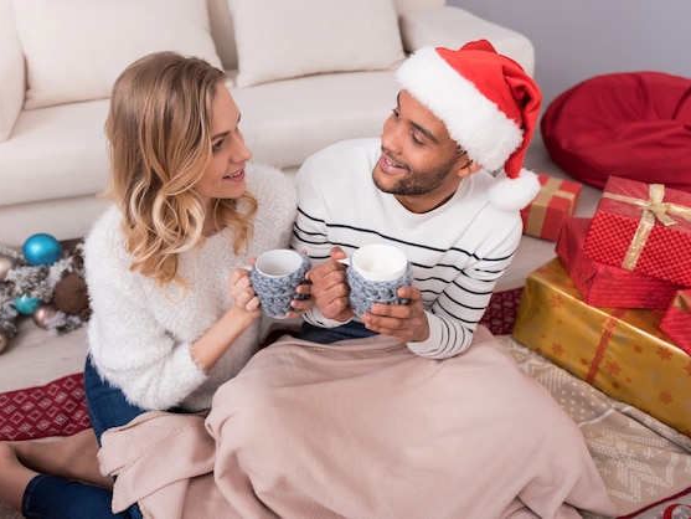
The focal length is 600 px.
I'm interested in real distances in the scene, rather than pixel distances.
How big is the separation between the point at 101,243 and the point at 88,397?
1.44 ft

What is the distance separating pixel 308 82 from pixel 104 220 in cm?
130

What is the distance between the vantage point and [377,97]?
7.03 feet

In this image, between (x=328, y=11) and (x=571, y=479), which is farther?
(x=328, y=11)

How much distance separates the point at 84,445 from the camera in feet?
4.70

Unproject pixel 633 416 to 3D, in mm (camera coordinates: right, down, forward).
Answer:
(782, 426, 1630)

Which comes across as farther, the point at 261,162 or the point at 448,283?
the point at 261,162

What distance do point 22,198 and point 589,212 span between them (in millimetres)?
2079

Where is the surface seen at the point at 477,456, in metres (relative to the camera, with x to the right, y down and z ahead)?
(0.26, 0.39, 1.20)

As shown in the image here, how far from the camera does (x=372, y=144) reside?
1.32 meters

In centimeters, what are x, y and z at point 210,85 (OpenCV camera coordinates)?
(-24, -31, 106)

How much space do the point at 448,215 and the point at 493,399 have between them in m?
0.40

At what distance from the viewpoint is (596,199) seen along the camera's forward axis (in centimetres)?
255

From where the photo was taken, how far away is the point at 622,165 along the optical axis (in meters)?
2.44

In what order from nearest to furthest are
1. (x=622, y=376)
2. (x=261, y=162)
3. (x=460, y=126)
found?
1. (x=460, y=126)
2. (x=622, y=376)
3. (x=261, y=162)

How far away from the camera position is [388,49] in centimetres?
237

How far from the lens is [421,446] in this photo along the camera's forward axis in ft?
3.95

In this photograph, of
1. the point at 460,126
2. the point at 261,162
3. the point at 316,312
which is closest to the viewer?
the point at 460,126

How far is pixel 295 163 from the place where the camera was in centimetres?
209

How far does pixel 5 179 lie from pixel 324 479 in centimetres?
134

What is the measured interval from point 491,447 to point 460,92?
0.70 m

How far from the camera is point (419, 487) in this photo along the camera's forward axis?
1169mm
